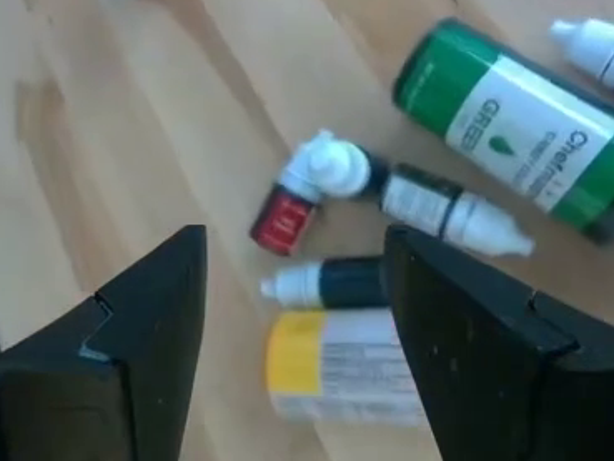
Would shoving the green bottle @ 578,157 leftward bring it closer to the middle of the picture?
Yes.
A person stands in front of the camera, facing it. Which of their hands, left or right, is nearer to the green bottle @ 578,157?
Left.
